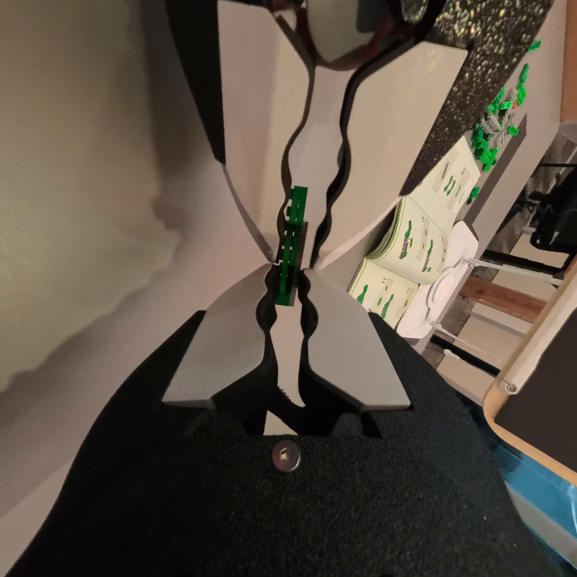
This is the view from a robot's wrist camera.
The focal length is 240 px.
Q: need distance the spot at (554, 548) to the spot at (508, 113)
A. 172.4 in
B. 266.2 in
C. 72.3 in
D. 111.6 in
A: A
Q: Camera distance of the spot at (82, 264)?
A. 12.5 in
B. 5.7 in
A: B
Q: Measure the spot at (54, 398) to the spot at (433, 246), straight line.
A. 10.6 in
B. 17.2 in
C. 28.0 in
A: B
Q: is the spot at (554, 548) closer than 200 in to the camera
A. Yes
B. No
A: A
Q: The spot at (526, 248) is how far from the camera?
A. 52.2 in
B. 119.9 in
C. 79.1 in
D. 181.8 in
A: B
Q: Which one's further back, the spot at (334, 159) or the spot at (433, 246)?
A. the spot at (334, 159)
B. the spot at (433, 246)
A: B
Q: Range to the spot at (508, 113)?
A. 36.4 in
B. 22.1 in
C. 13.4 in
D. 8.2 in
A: C
